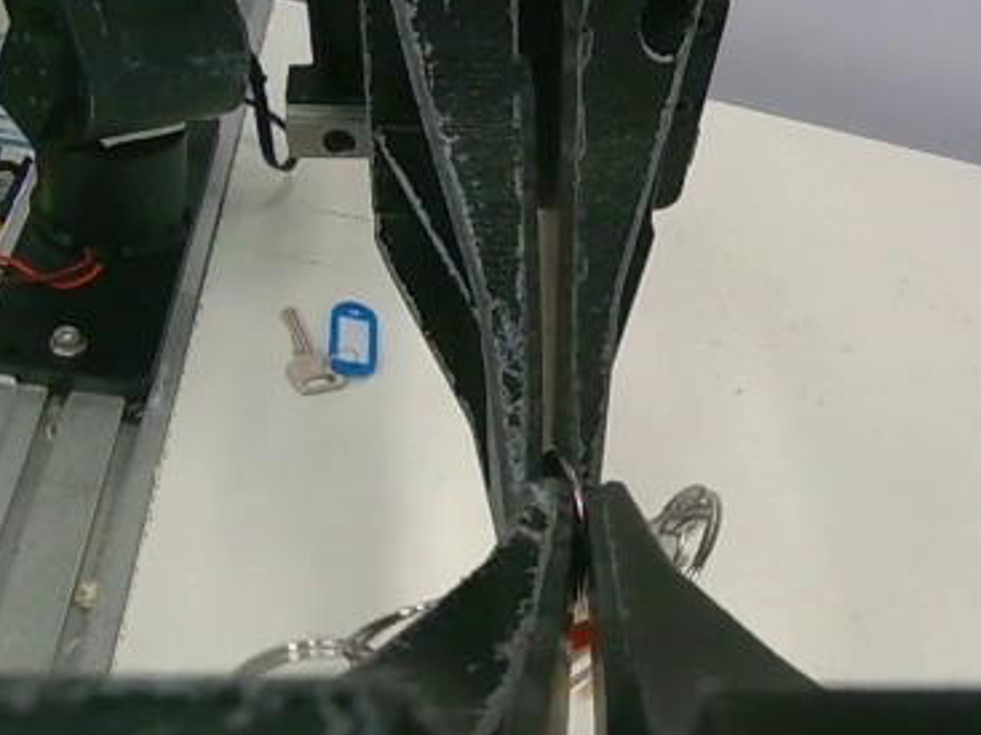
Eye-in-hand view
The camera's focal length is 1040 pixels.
Query: Sweeping left in the camera image, does the gripper travel toward or away from the small silver key @ (x=311, y=372)?
Result: toward
Query: To hold on to the small silver key @ (x=311, y=372) for as long as possible while panning, which way should the camera go, right or left?
Result: left
